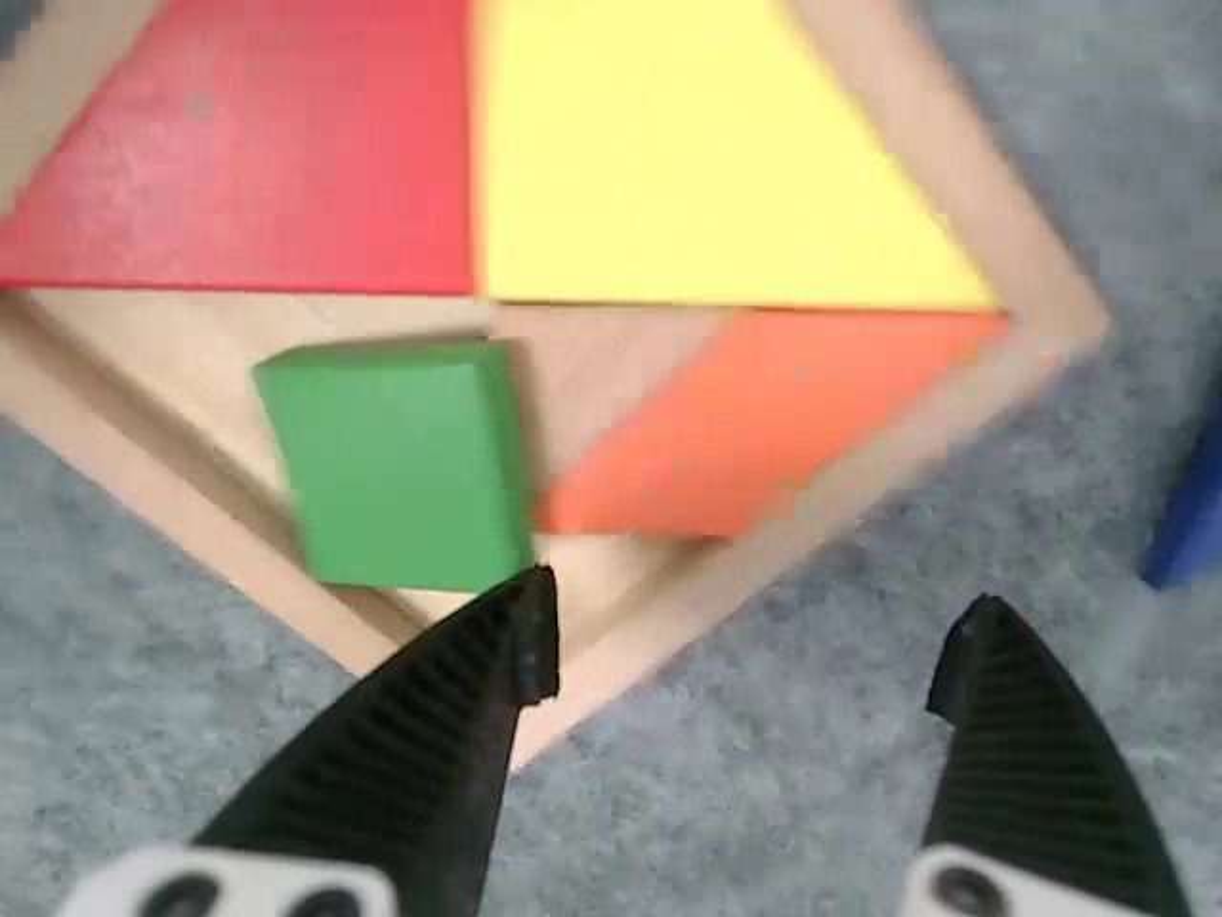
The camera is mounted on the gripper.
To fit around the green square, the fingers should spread 35 millimeters.
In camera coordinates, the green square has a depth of 127 millimeters.
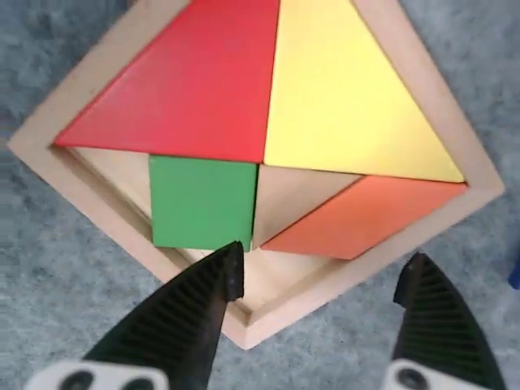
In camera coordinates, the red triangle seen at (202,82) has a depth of 120 millimeters.
